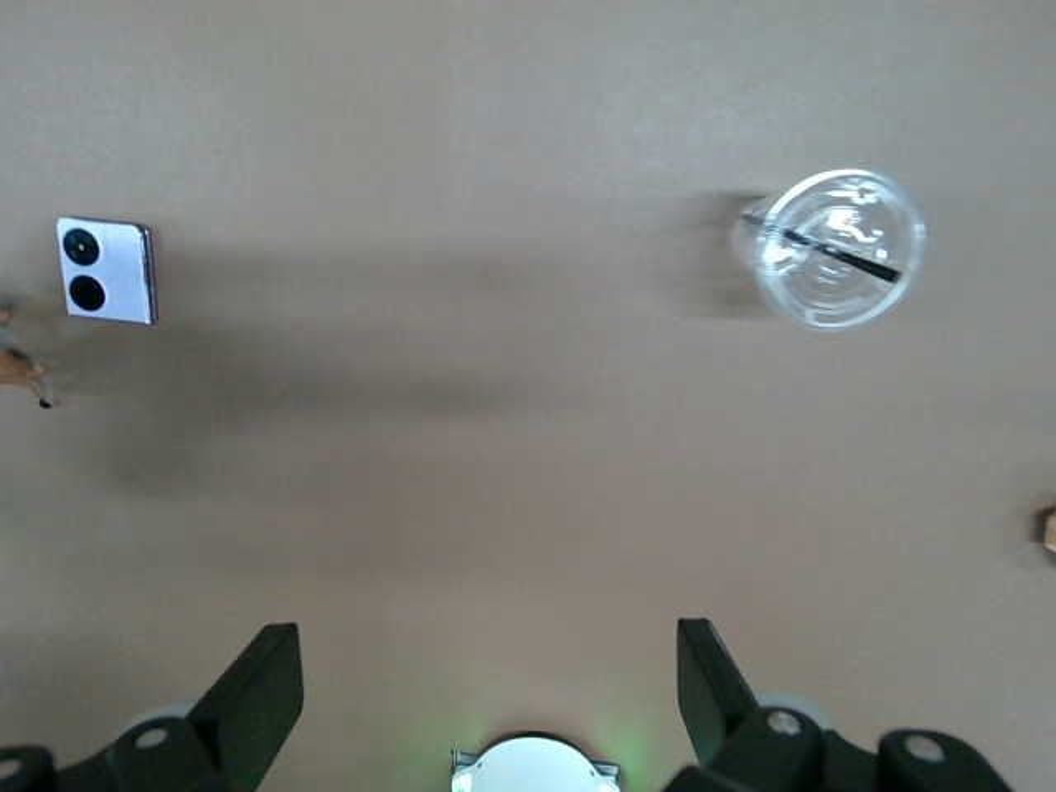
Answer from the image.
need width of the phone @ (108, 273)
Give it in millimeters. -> Somewhere near 79 mm.
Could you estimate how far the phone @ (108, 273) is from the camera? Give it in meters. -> Looks like 0.545 m.
